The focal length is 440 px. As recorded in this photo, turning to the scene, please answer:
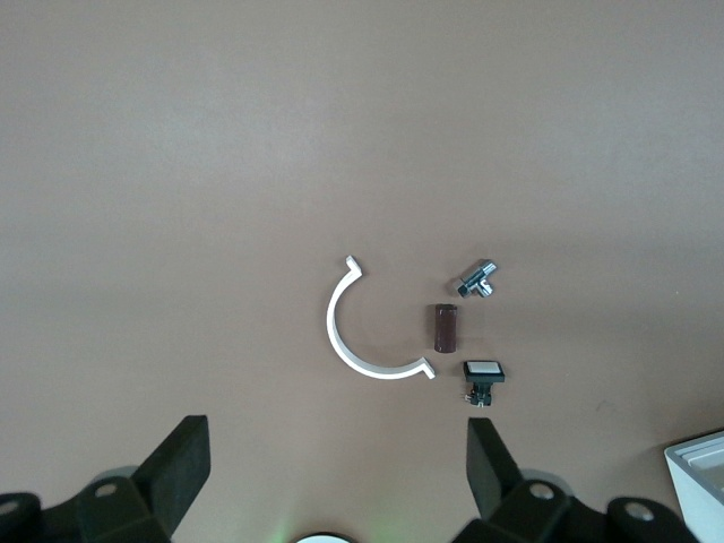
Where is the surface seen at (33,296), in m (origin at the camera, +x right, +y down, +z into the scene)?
(-0.478, 0.030, 0.625)

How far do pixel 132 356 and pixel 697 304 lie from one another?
78.9 cm

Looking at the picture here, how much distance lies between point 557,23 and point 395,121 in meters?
0.220

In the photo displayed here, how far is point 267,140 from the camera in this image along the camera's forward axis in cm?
56.2

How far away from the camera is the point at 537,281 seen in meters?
0.583

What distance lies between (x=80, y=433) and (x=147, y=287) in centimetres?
26.8

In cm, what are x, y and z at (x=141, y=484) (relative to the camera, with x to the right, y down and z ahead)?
(-5.9, 5.5, 11.4)

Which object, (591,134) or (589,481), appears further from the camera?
(589,481)

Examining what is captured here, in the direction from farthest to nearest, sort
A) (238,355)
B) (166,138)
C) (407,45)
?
(238,355) → (166,138) → (407,45)

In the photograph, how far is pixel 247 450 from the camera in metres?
0.661

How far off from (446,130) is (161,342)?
491 mm

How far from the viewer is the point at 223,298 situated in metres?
0.611

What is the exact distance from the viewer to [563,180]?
55.4 centimetres

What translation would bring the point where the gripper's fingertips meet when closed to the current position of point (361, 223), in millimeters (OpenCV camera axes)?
(5, -132, 415)

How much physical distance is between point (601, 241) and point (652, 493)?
1.282ft

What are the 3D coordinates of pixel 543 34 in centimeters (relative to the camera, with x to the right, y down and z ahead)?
(21.2, -28.9, 51.9)

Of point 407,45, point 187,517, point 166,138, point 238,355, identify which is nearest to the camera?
point 407,45

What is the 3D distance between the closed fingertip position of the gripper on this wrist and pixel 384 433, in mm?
509

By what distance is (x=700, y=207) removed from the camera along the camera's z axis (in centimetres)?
55.2

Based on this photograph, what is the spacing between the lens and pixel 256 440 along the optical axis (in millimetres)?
657

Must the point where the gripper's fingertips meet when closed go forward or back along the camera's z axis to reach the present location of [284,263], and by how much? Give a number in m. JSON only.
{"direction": "forward", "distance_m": 0.432}

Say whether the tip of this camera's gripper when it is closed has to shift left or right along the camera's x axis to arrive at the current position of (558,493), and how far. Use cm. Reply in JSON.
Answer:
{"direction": "right", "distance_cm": 5.6}

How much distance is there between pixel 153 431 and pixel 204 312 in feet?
0.698

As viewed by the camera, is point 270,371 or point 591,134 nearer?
point 591,134

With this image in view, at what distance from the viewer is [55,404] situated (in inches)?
26.00

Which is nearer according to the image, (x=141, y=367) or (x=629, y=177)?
(x=629, y=177)

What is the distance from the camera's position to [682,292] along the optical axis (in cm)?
57.7
